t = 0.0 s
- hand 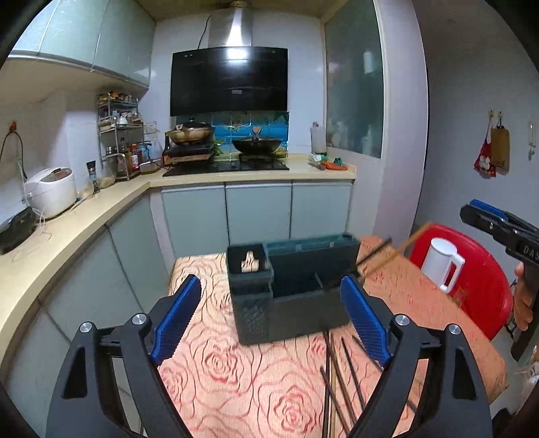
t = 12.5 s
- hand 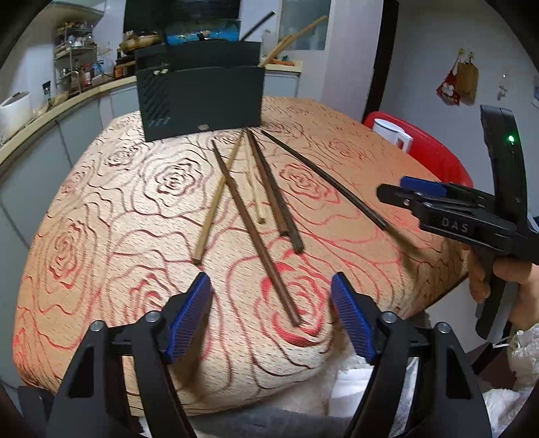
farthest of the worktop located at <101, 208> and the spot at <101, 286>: the worktop located at <101, 208>
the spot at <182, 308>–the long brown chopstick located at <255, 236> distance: 88 mm
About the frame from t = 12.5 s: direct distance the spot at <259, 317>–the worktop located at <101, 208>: 194 mm
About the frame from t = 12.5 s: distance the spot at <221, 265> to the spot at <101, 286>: 98 mm
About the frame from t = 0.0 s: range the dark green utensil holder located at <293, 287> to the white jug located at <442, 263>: 699 mm
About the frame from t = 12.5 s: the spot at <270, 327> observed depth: 112 mm
